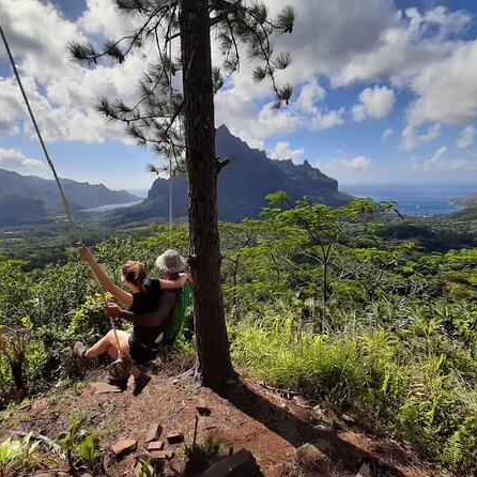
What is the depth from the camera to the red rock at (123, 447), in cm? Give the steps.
Opposite edges: (111, 450), (136, 441)
Physical size across the line of sight ≈ 17.7 cm
Size in pixels = sqrt((136 - 111)^2 + (450 - 441)^2) = 27 px
Focal length ≈ 330 px
Distance = focal length * physical size / size in pixels = 330 * 17.7 / 27 = 216.3 cm
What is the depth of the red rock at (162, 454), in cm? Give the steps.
Opposite edges: (149, 454), (173, 454)
Physical size across the line of sight ≈ 15.6 cm
Size in pixels = 173 - 149 = 24 px
Distance = focal length * physical size / size in pixels = 330 * 15.6 / 24 = 214.5 cm
